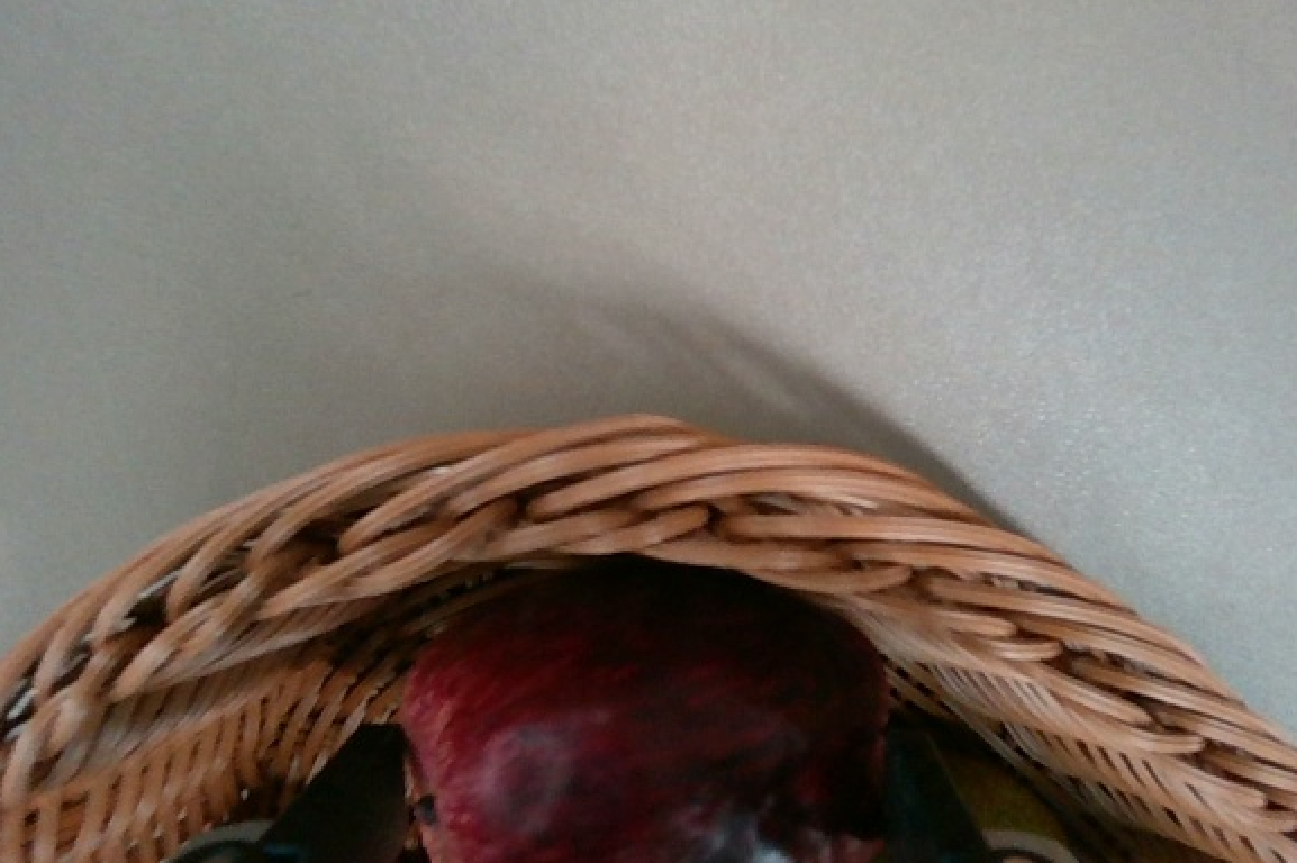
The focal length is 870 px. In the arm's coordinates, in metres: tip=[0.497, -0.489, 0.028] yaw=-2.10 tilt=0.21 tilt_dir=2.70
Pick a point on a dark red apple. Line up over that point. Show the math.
Dark red apple: pixel (646, 771)
Where the gripper would land: (648, 684)
Error right in the image ≈ 0.003 m
Error up in the image ≈ 0.028 m, after correcting for the viewing angle (in raw pixels, the point is below the landing spot)
Image right, in the arm's axes = (cos(yaw), sin(yaw)) = (cos(-2.10), sin(-2.10)) = (-0.505, -0.863)
Image up, in the arm's axes = (-sin(yaw), cos(yaw)) = (0.863, -0.505)
Move = error right × image right + error up × image up = 0.003 × (-0.505, -0.863) + 0.028 × (0.863, -0.505) = (0.023, -0.017) m
Target = tip + move = (0.497, -0.489) + (0.023, -0.017) = (0.520, -0.506) m
Distance to move = √(0.023² + (-0.017)²) = 0.029 m
Lined up to begin with (within 0.02 m)? 0.029 ≥ 0.02, so no
